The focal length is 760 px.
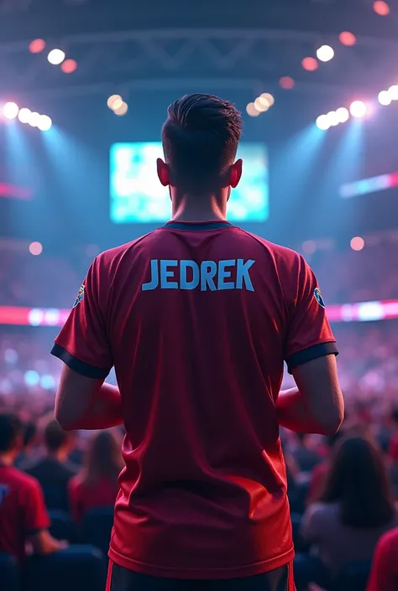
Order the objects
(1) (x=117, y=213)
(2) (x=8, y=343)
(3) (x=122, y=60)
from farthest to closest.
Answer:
(2) (x=8, y=343) > (1) (x=117, y=213) > (3) (x=122, y=60)

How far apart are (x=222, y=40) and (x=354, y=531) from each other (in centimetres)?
1768

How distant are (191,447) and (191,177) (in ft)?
2.31

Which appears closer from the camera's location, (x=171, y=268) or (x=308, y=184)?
(x=171, y=268)

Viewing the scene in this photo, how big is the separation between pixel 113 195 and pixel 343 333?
1090 cm

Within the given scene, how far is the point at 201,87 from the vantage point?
22719 millimetres

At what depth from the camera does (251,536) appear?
68.3 inches

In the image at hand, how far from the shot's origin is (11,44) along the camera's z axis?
60.3ft

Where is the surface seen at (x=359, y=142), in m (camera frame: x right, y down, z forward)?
(5.45, -5.18, 25.66)

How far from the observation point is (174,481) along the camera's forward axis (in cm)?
179

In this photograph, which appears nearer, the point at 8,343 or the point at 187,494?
the point at 187,494

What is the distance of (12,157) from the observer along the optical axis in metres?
26.8

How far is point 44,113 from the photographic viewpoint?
80.0ft

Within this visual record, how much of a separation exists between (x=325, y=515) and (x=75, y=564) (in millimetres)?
1369

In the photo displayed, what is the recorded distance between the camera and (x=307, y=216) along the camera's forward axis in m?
27.7

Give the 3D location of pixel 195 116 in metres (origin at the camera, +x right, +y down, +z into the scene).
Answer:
(-0.01, -0.47, 1.97)

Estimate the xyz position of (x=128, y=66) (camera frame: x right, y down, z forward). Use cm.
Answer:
(-193, -629, 2080)

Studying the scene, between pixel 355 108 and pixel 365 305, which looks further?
pixel 365 305

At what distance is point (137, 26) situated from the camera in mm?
17672

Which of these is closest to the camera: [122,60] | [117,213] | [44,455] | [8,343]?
[44,455]

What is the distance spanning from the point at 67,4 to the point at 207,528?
56.2ft

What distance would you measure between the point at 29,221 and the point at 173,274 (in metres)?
28.0

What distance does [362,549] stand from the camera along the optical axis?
4117mm
